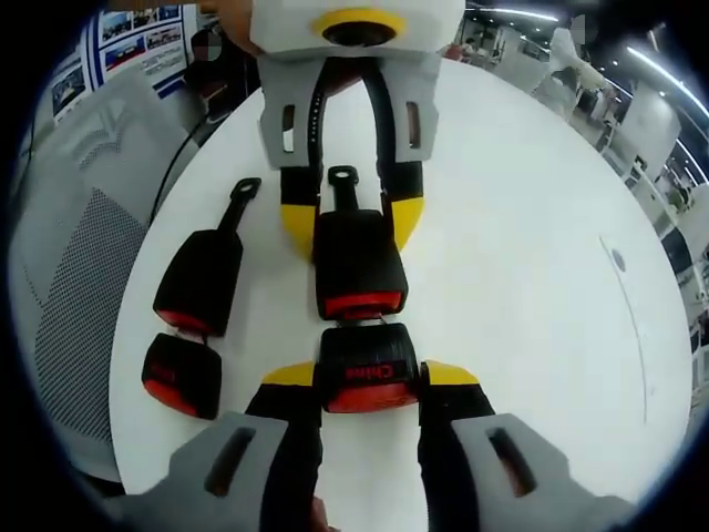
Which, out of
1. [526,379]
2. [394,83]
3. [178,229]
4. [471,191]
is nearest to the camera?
[394,83]

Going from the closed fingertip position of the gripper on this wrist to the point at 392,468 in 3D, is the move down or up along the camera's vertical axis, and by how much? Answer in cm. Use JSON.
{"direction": "down", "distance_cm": 5.5}

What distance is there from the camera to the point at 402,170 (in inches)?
4.80

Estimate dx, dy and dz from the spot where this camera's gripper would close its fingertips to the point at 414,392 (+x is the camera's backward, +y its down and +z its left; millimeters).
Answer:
(19, 3, -23)

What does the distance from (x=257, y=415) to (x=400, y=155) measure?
0.442ft

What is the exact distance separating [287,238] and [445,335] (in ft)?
0.458

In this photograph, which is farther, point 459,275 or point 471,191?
point 471,191

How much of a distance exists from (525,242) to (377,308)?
0.567ft

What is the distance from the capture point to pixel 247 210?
197mm

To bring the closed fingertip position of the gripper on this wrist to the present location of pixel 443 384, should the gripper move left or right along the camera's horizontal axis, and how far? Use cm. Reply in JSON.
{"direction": "right", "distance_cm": 3.0}

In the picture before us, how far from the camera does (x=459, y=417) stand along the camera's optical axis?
0.204 ft

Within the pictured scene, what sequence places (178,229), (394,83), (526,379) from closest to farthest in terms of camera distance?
(394,83)
(526,379)
(178,229)

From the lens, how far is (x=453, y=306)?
0.522 ft

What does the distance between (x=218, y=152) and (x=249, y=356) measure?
0.279 meters

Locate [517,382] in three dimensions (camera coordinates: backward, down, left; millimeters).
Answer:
(-127, 84, -113)

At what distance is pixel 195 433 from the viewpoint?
9.4 centimetres

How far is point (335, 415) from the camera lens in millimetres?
116

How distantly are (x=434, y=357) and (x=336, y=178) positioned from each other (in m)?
0.166

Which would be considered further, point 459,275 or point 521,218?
point 521,218

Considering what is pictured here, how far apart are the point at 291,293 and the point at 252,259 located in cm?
4.6

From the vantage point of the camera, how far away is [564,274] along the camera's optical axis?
0.589 ft

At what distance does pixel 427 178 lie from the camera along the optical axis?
22.2cm

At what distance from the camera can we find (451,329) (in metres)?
0.150

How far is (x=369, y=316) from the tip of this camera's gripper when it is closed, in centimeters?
3.4

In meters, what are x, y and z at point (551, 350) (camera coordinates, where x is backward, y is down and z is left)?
(-0.140, 0.070, -0.158)

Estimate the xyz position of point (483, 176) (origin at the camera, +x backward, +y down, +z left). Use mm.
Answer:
(-235, -105, -143)
